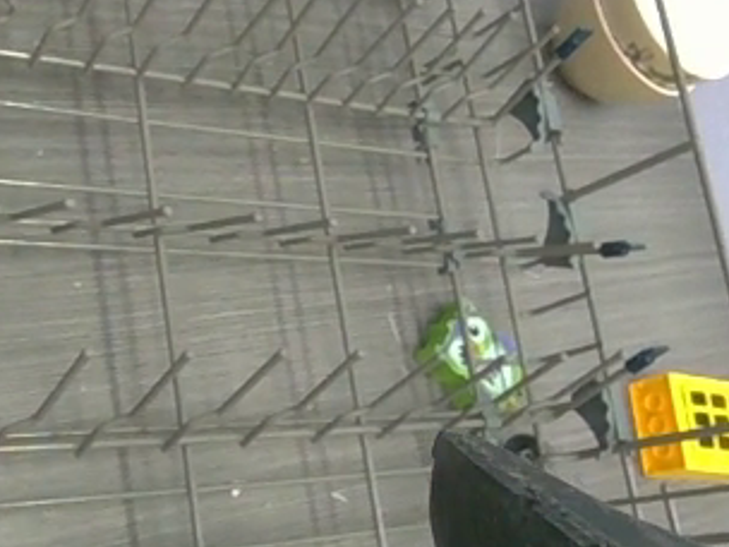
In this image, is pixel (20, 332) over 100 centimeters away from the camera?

no

